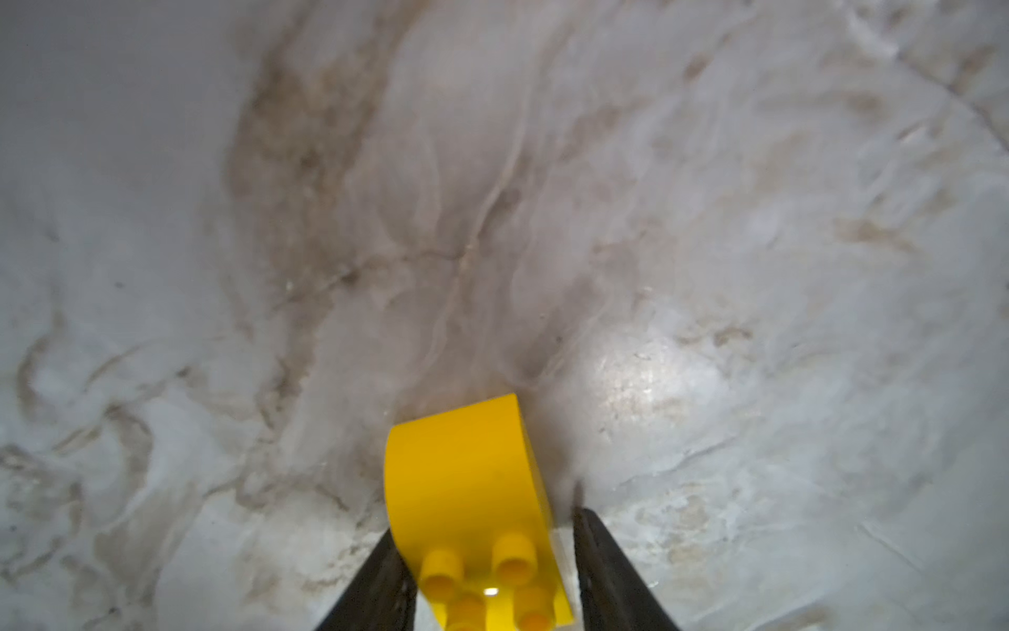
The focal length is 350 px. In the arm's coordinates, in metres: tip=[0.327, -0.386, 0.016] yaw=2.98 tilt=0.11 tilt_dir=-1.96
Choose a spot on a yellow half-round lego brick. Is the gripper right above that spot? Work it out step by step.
Yellow half-round lego brick: at (463, 480)
Where the gripper would land: (498, 528)
Error right in the picture ≈ -0.007 m
Error up in the picture ≈ 0.026 m
Picture right, in the arm's axes = (cos(yaw), sin(yaw)) = (cos(2.98), sin(2.98)) = (-0.987, 0.161)
Picture up, in the arm's axes = (-sin(yaw), cos(yaw)) = (-0.161, -0.987)
Move = error right × picture right + error up × picture up = -0.007 × (-0.987, 0.161) + 0.026 × (-0.161, -0.987) = (0.003, -0.027) m
Target = tip + move = (0.327, -0.386) + (0.003, -0.027) = (0.330, -0.413) m
Distance to move = √(0.003² + (-0.027)²) = 0.027 m
Lined up (within 0.02 m)? 0.027 ≥ 0.02, so no
